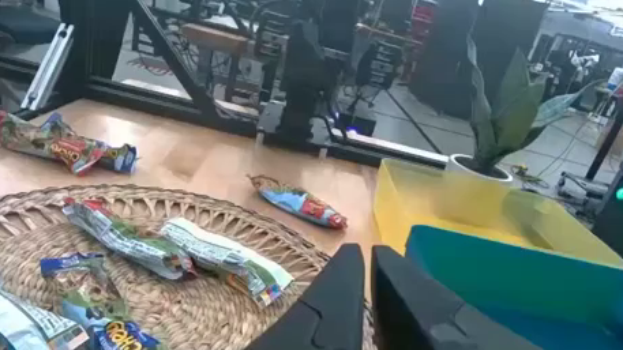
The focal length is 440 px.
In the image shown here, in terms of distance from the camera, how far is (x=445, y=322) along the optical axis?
65 millimetres

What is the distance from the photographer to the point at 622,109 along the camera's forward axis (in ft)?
11.86

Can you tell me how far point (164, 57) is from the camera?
0.69 meters

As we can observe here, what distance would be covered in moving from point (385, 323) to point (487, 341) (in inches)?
1.24

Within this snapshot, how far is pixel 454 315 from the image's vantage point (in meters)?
0.07

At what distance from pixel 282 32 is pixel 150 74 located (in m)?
0.38

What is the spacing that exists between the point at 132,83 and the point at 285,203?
439mm

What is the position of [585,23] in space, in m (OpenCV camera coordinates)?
(2.929, -1.615, 4.622)

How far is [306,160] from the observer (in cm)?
70.5

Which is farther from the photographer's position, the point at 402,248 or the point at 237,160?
the point at 237,160

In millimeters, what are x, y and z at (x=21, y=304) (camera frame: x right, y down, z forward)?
(-172, 77, 258)

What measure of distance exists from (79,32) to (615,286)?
0.79 meters

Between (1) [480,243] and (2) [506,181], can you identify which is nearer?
(1) [480,243]

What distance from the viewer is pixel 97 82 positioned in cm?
73.9

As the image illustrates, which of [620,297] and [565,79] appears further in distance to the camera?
[565,79]

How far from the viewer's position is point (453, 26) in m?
5.23

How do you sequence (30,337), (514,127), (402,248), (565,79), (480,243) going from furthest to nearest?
(565,79)
(514,127)
(402,248)
(480,243)
(30,337)

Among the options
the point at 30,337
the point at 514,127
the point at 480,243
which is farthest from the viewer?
the point at 514,127

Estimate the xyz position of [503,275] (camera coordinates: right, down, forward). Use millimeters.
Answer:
(194, 102, 430)

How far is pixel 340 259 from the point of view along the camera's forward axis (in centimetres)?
9.3

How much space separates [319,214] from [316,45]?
0.22 m

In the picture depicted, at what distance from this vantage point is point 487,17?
505.3cm

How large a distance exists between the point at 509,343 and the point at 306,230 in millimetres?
438
